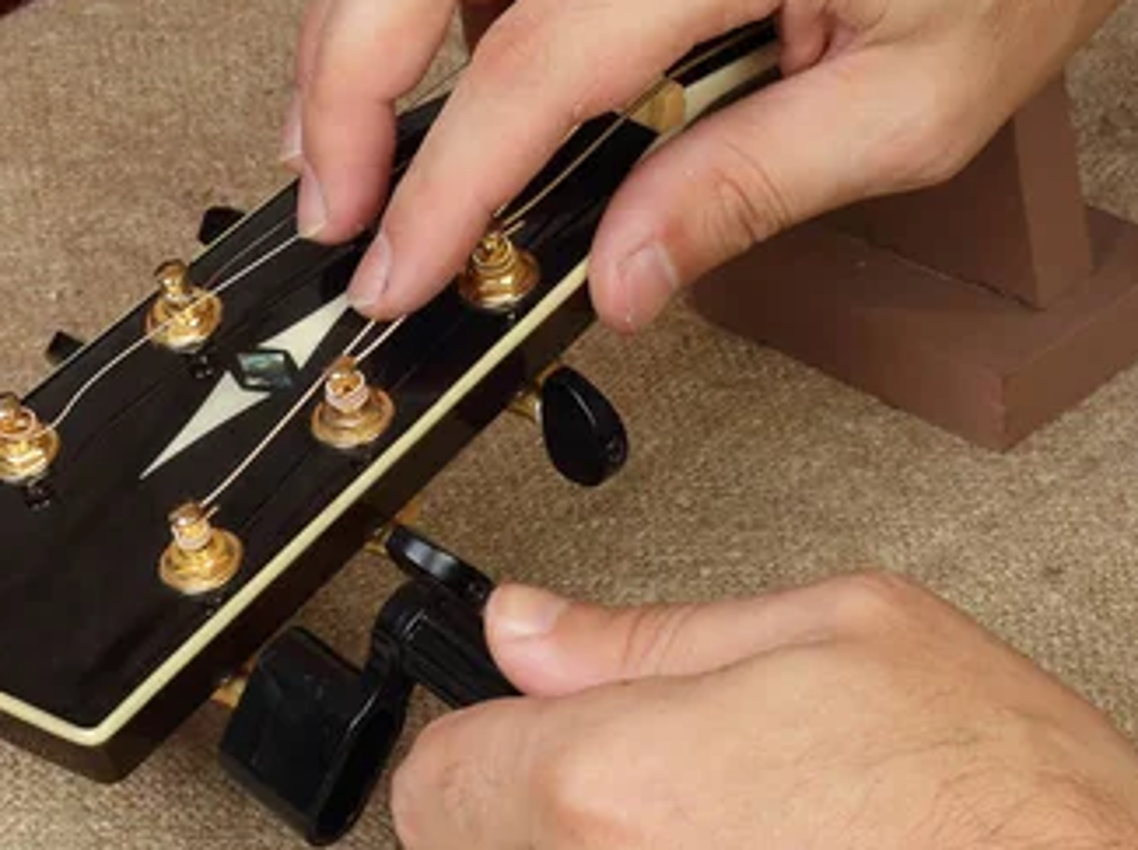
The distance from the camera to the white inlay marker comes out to 0.852 m.
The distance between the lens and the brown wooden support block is 0.919 m.
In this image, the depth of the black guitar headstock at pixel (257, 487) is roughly 0.832 m.
